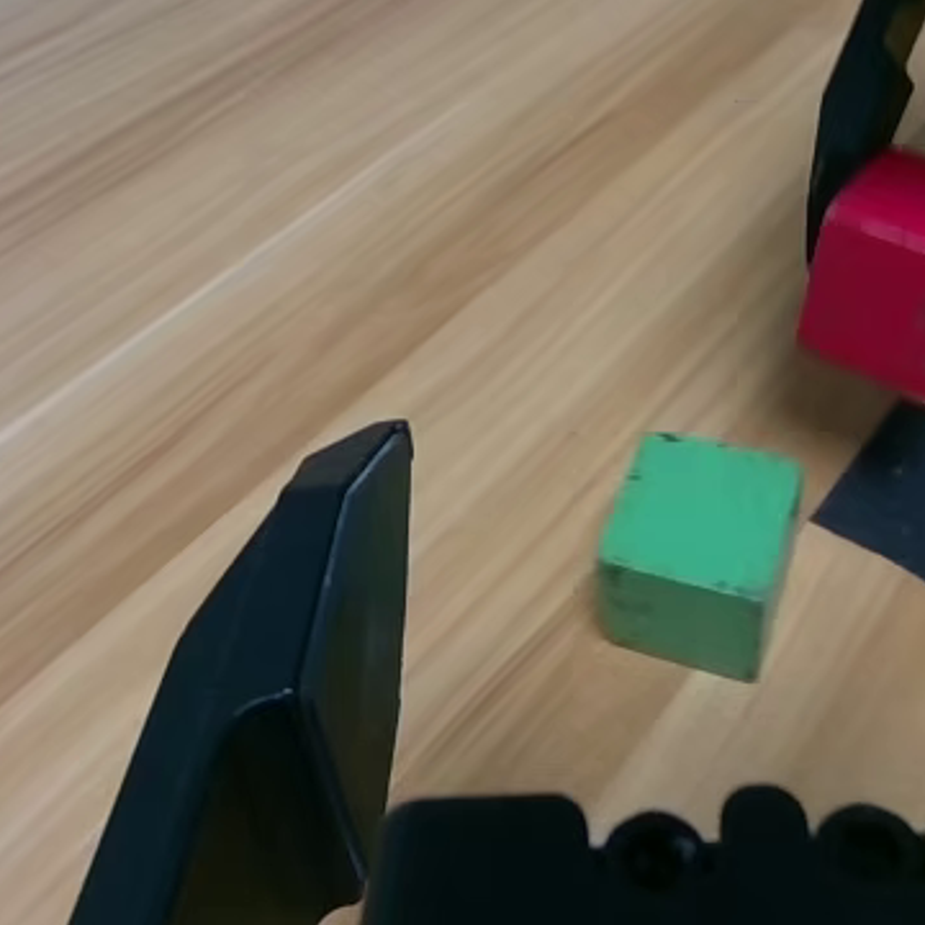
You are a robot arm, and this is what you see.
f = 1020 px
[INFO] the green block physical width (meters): 0.042
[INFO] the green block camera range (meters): 0.231
